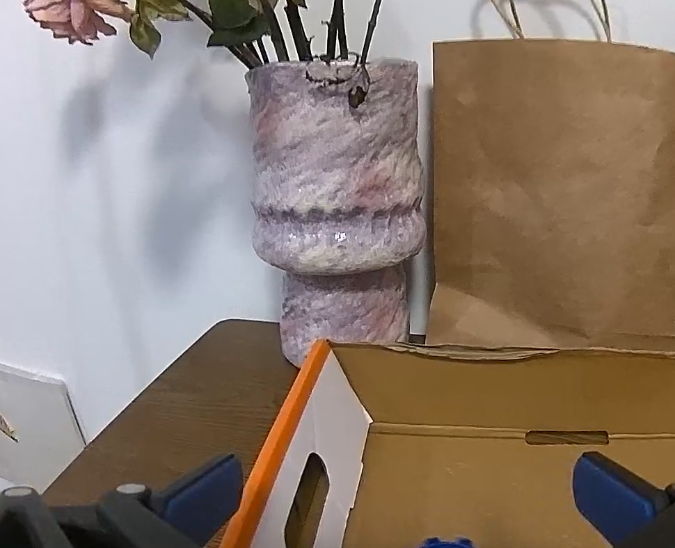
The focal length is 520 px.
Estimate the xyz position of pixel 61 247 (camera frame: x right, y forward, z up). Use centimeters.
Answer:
(-37.5, 63.4, 4.3)

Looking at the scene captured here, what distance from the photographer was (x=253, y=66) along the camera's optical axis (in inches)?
14.20

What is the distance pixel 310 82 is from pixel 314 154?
4.8 cm

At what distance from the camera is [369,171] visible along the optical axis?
346mm

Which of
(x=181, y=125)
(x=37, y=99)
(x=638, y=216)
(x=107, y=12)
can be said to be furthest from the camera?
(x=37, y=99)

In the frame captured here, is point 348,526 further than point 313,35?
No

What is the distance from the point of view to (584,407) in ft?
1.004

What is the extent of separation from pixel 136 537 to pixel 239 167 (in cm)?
46.5

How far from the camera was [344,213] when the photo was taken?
1.148 feet

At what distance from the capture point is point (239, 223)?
0.530 m

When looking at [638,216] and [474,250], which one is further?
[474,250]

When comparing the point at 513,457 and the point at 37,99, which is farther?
the point at 37,99

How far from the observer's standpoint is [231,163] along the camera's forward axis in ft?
1.677

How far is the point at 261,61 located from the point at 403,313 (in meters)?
0.231

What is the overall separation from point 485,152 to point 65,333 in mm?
628

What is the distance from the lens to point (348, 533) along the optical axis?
0.258 metres

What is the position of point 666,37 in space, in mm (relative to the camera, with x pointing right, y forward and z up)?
(262, 336, 208)

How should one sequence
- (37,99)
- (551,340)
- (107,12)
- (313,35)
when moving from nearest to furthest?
1. (107,12)
2. (551,340)
3. (313,35)
4. (37,99)

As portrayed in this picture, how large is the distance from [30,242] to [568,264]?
2.240ft

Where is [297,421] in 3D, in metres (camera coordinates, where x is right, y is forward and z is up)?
(-0.021, 0.255, -0.074)

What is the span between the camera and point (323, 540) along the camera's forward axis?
230 millimetres

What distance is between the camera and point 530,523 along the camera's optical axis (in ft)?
0.828

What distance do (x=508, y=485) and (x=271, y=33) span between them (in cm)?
33.7
